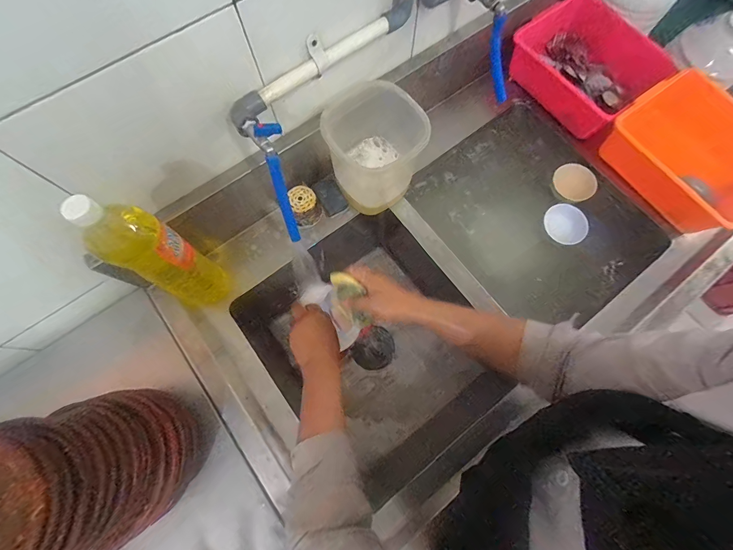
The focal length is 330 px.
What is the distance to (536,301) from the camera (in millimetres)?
677

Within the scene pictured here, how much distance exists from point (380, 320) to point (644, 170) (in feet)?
2.109

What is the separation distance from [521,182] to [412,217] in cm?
27.5

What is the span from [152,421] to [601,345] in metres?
0.627

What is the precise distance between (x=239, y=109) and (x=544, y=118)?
0.680 m

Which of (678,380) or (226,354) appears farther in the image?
(226,354)

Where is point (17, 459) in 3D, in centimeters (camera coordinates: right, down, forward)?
(-35.9, 19.0, 33.4)

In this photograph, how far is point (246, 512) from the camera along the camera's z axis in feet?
1.729

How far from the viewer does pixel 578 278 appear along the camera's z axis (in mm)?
678

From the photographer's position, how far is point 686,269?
2.370 ft

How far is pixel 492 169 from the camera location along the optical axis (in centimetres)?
73.9

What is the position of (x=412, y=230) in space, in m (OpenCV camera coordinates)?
(0.098, -0.094, 0.684)

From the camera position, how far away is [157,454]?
47.2 cm

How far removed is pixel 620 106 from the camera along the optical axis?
72.6 centimetres

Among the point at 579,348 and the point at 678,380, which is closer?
the point at 678,380

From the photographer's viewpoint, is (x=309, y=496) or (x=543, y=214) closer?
(x=309, y=496)

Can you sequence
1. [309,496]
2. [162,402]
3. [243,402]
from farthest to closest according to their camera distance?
[243,402] → [162,402] → [309,496]

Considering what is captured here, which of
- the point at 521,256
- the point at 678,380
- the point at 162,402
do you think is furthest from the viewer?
the point at 521,256

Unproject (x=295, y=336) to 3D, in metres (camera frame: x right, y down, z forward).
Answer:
(-0.117, 0.102, 0.537)

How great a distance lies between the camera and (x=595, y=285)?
0.662 metres

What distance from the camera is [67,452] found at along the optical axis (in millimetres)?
378

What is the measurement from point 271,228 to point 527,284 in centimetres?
55.4

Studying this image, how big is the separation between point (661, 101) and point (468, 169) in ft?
1.325
